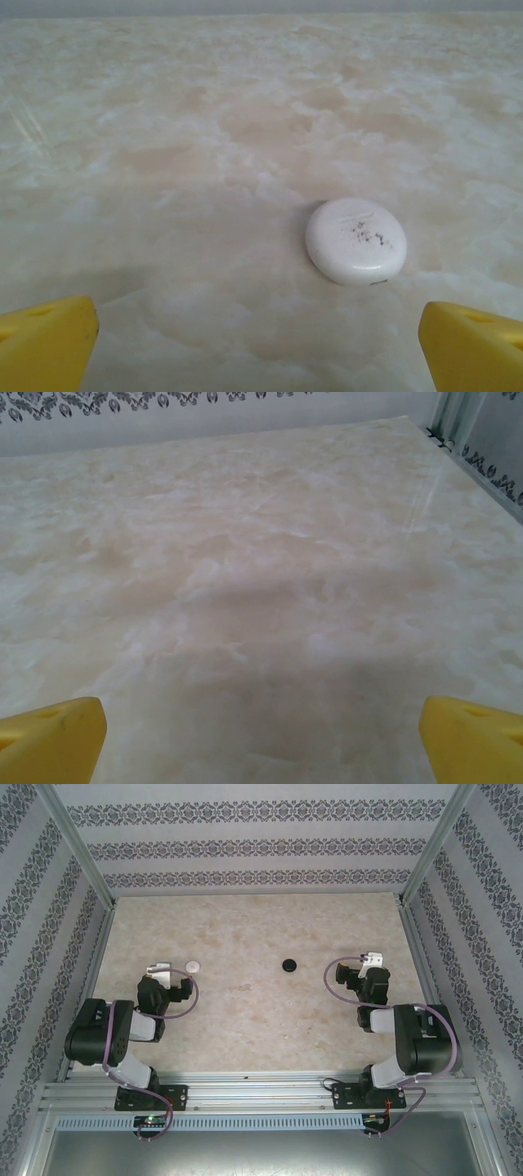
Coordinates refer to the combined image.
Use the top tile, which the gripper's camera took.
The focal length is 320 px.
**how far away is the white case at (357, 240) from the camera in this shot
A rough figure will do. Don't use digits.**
Fifteen centimetres

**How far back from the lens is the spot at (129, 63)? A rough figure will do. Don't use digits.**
Thirty-one centimetres

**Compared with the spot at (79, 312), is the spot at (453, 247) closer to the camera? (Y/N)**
N

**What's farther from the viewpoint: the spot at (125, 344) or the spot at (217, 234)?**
The spot at (217, 234)

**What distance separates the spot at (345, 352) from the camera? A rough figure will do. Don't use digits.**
Fourteen centimetres

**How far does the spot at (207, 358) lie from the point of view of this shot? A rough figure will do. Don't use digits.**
Fourteen centimetres

